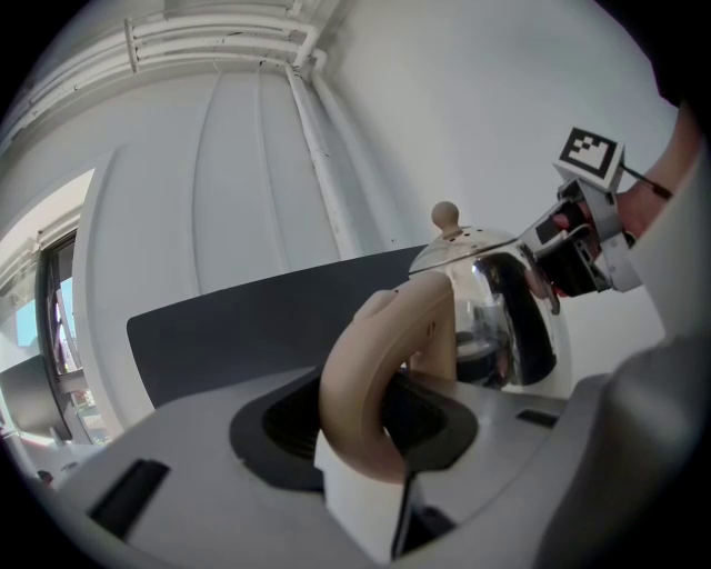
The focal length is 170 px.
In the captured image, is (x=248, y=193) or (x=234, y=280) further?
(x=248, y=193)

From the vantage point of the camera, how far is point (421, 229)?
0.85 m

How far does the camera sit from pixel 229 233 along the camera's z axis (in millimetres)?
473

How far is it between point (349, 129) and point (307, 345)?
3.551 feet

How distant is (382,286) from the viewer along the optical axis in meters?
0.36

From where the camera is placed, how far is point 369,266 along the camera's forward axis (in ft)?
1.15

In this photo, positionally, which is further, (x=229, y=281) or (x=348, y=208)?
(x=348, y=208)

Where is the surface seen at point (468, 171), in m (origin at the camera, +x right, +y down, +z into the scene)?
(0.497, -0.495, 0.572)

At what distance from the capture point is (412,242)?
91.1cm

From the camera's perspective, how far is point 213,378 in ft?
0.66

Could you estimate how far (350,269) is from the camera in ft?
1.08

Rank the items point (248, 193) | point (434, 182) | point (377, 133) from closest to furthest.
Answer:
point (248, 193), point (434, 182), point (377, 133)

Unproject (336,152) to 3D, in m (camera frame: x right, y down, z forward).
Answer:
(-0.099, -0.683, 0.737)

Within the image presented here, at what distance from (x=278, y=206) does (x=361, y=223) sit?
36.5 centimetres

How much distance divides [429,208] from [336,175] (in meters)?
0.49

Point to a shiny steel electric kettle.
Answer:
(502, 317)

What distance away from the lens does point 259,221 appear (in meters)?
0.53

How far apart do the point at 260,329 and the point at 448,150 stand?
3.222 ft
